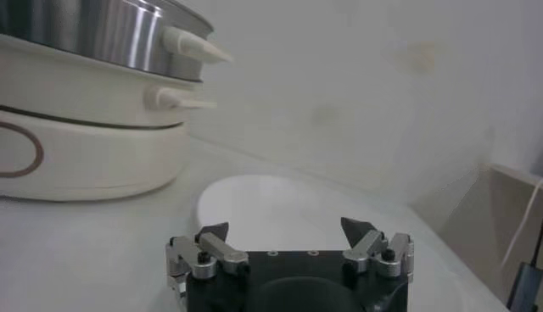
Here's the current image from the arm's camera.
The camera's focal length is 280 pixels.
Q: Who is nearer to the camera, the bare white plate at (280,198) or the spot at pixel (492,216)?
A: bare white plate at (280,198)
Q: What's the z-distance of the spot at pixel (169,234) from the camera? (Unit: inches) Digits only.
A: 11.4
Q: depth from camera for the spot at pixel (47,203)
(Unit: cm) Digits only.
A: 28.0
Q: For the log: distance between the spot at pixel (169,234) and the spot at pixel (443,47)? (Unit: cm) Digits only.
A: 64.6
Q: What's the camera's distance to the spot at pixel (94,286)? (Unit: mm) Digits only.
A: 205
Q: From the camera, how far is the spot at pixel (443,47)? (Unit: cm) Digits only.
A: 59.3
